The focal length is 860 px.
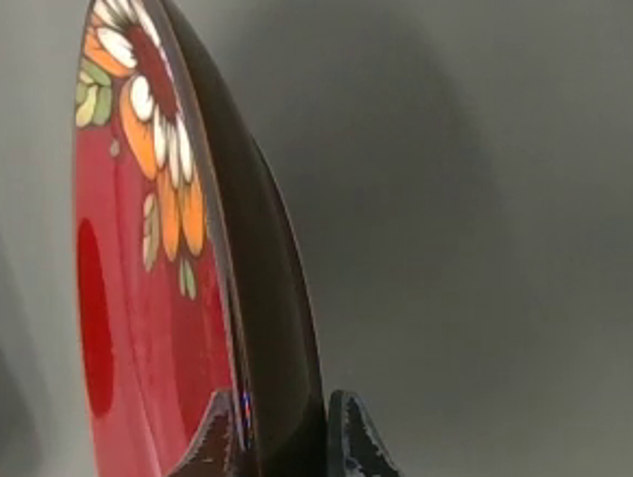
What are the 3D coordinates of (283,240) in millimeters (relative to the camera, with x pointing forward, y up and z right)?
(124, 0, -5)

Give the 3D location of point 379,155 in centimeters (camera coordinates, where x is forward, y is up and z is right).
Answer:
(20.9, 2.0, 1.5)

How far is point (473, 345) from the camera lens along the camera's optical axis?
0.642 ft

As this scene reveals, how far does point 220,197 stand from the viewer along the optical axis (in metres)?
0.12

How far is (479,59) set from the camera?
0.19 meters

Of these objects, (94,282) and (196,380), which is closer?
(196,380)

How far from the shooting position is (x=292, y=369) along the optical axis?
0.12 metres

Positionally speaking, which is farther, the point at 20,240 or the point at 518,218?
the point at 20,240

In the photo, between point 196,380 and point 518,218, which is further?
point 518,218

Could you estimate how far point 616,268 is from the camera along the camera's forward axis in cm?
17.2

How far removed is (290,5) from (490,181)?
7.4 cm

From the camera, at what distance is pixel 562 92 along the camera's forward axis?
17.7cm

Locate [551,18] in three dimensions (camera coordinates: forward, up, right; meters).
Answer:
(0.178, 0.045, 0.048)

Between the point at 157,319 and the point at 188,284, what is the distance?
0.070ft

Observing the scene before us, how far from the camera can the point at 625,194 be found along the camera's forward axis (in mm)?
170

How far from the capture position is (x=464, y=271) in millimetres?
196

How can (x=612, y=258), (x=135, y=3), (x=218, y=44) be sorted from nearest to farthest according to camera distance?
(x=135, y=3), (x=612, y=258), (x=218, y=44)

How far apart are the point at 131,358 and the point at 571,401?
0.320 ft

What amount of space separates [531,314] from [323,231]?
0.06 metres

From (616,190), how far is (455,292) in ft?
0.15

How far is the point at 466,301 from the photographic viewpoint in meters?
0.20

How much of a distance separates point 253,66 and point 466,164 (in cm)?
7.1

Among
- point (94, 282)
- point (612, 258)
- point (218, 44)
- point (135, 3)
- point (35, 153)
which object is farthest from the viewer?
point (35, 153)
